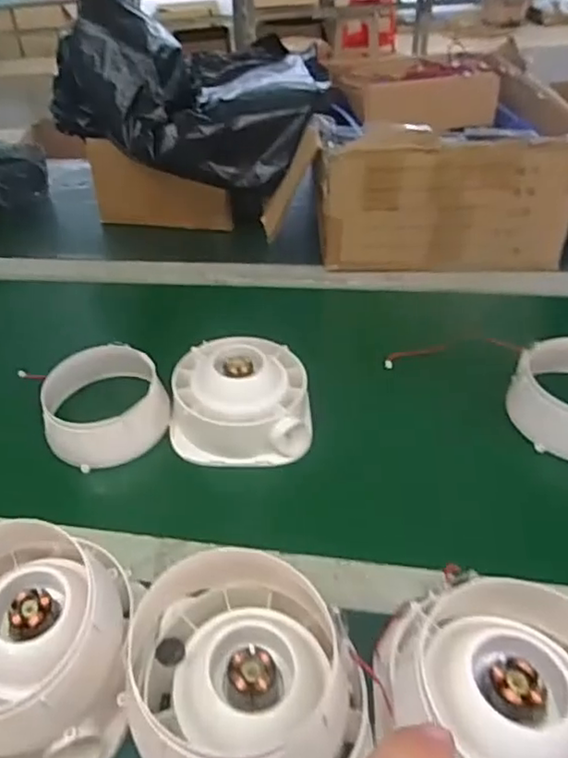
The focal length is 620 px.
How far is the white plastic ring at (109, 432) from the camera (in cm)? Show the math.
Edge pixels: (40, 406), (170, 406)
True size ≈ 12.8 cm
Size in pixels = 170 - 40 = 130 px
Depth = focal length * true size / size in pixels = 620 * 12.8 / 130 = 61.0 cm
